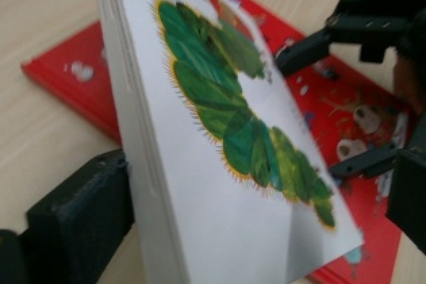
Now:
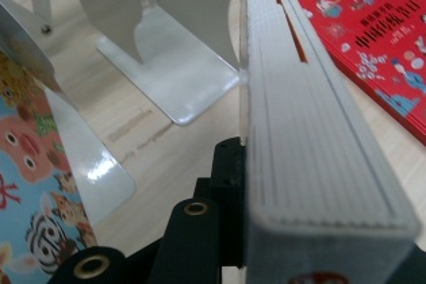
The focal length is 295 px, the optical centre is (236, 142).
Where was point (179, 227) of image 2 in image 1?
on the gripper
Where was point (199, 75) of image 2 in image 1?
out of view
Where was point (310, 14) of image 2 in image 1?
[88, 72]
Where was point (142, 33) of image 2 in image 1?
out of view
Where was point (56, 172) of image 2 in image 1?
out of view
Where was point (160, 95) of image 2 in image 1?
out of view
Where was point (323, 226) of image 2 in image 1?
moved
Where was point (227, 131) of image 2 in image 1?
out of view
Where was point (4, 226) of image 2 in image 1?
out of view
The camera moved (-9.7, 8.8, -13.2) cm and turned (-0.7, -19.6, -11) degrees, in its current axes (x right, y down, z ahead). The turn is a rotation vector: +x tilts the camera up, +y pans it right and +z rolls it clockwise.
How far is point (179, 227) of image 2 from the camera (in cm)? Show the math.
Match in image 1: it moves with the camera, so can't triangulate
Depth ≈ 6.8 cm
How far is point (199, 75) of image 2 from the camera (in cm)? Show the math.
Match in image 1: out of view, so can't triangulate
Depth ≈ 29.2 cm
